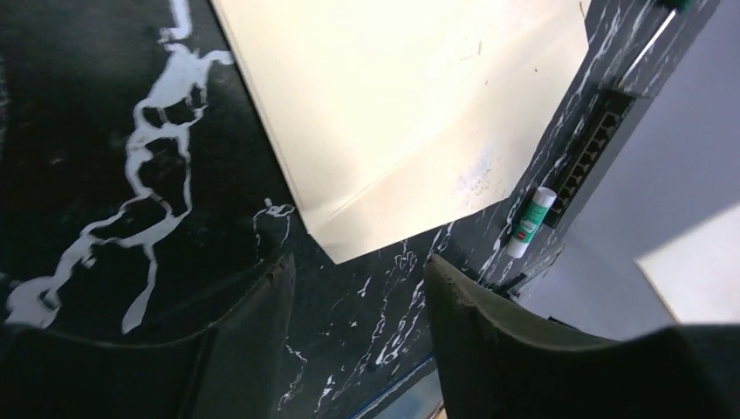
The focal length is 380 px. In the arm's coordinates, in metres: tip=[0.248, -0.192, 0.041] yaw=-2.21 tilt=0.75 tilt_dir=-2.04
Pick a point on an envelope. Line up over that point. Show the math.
Envelope: pixel (407, 89)
Where the gripper would land: (317, 223)
Error right in the image ~ 0.050 m
Error up in the image ~ 0.046 m
Image right, in the arm's axes = (cos(yaw), sin(yaw)) = (cos(-2.21), sin(-2.21)) = (-0.597, -0.803)
Image up, in the arm's axes = (-sin(yaw), cos(yaw)) = (0.803, -0.597)
Move = error right * image right + error up * image up = 0.050 * (-0.597, -0.803) + 0.046 * (0.803, -0.597) = (0.007, -0.068) m
New position = tip + move = (0.248, -0.192) + (0.007, -0.068) = (0.255, -0.260) m
Length of the move = sqrt(0.007**2 + (-0.068)**2) = 0.068 m
Already lined up (within 0.02 m)? 0.068 >= 0.02, so no
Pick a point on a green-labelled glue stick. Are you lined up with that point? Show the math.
Green-labelled glue stick: pixel (543, 198)
Where the gripper would land: (317, 223)
Error right in the image ~ 0.259 m
Error up in the image ~ -0.130 m, ignoring height (the point only appears above the landing spot because of the viewpoint)
Image right, in the arm's axes = (cos(yaw), sin(yaw)) = (cos(-2.21), sin(-2.21)) = (-0.597, -0.803)
Image up, in the arm's axes = (-sin(yaw), cos(yaw)) = (0.803, -0.597)
Move = error right * image right + error up * image up = 0.259 * (-0.597, -0.803) + (-0.130) * (0.803, -0.597) = (-0.259, -0.130) m
New position = tip + move = (0.248, -0.192) + (-0.259, -0.130) = (-0.011, -0.322) m
Length of the move = sqrt((-0.259)**2 + (-0.130)**2) = 0.290 m
Lined up (within 0.02 m)? 0.290 >= 0.02, so no
